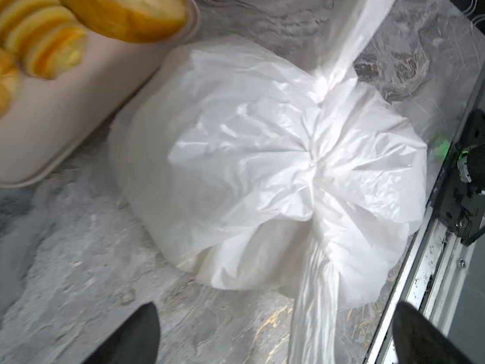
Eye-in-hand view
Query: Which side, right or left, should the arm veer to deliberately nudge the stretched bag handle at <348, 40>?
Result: right
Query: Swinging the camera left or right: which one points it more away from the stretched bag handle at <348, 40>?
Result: left
